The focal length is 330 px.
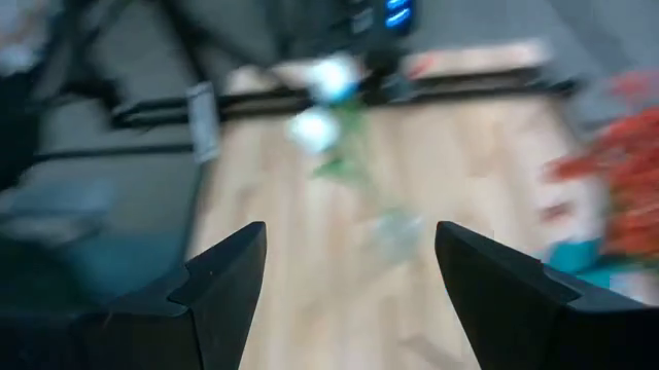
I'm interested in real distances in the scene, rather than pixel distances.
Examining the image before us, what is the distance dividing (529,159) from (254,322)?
56.3cm

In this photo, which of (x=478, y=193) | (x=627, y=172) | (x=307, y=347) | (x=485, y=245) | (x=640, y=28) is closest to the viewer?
(x=485, y=245)

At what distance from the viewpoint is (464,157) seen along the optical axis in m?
0.638

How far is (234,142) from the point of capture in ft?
2.361

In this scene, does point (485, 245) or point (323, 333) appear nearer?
point (485, 245)

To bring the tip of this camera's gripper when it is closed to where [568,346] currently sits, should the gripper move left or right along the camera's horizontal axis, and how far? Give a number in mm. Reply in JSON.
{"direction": "right", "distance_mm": 31}

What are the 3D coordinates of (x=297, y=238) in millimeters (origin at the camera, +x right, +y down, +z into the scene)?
(-53, 99, 578)

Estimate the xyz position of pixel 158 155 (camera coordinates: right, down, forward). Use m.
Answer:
(-0.377, -0.057, 0.741)

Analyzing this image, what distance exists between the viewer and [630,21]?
205.4cm

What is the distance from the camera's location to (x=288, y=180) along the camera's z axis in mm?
649

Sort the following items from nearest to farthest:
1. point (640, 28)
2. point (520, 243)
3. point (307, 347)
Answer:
point (307, 347) < point (520, 243) < point (640, 28)

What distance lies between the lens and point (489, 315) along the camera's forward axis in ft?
0.258

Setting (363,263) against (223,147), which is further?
(223,147)

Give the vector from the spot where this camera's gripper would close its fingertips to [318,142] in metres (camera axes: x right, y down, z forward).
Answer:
(-0.019, -0.055, 0.201)

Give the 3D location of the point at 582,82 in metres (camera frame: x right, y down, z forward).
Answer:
(0.534, -0.207, 0.694)

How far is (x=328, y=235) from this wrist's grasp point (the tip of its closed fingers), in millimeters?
472

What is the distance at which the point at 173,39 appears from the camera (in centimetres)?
58.5

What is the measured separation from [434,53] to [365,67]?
0.273 metres

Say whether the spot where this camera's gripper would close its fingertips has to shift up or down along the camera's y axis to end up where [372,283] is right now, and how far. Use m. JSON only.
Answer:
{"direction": "down", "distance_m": 0.141}

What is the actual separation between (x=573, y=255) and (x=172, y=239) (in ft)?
2.059

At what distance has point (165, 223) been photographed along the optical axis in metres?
0.639

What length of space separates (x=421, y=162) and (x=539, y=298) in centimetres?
59.9

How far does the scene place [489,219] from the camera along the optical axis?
56.2 centimetres

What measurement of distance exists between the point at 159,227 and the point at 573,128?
2.686 feet

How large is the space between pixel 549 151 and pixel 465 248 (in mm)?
667

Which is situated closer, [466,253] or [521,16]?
[466,253]

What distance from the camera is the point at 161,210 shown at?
65.7 centimetres
